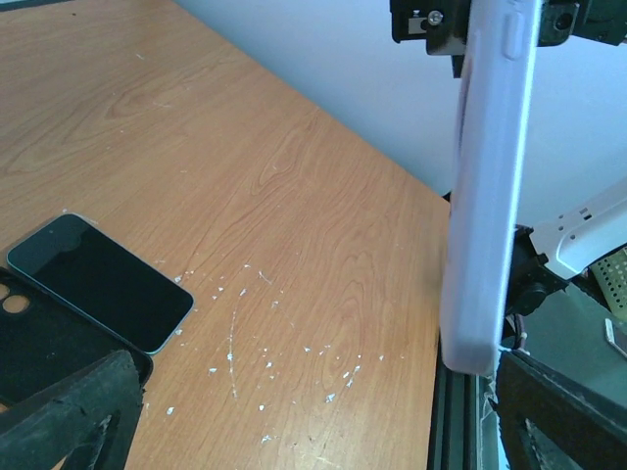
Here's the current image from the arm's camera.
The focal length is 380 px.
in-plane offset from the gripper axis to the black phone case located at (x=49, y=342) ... left by 8 in / down by 5 in
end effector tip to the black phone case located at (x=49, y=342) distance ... 11 in
